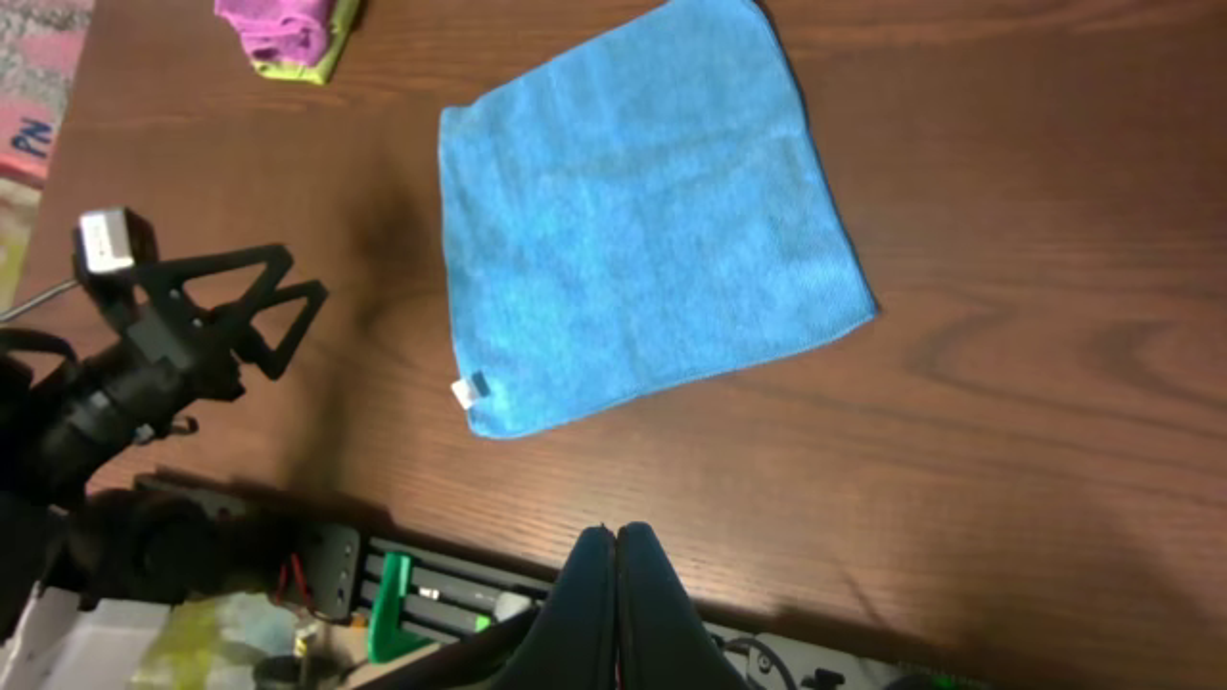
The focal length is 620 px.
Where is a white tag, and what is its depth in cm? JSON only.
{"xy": [466, 391], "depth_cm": 48.3}
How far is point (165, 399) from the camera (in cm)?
36.9
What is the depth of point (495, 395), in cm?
48.4
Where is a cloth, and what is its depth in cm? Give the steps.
Position in the image: (654, 269)
Edges: (447, 263), (816, 152)
Size in the image = √((816 - 447)² + (263 - 152)²) = 385 px
Real size ≈ 29.9 cm
Depth = focal length × real size / size in the image = 620 × 29.9 / 385 = 48.2 cm
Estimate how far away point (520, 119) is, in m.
0.52
